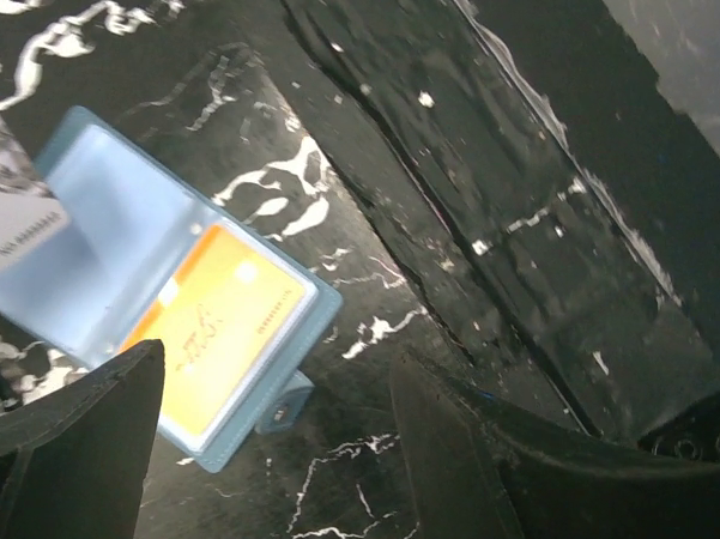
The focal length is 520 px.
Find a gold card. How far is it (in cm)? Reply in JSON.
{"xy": [230, 296], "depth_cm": 24.2}
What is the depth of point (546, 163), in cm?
24.6
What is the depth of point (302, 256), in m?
0.252
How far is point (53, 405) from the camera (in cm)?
9.6
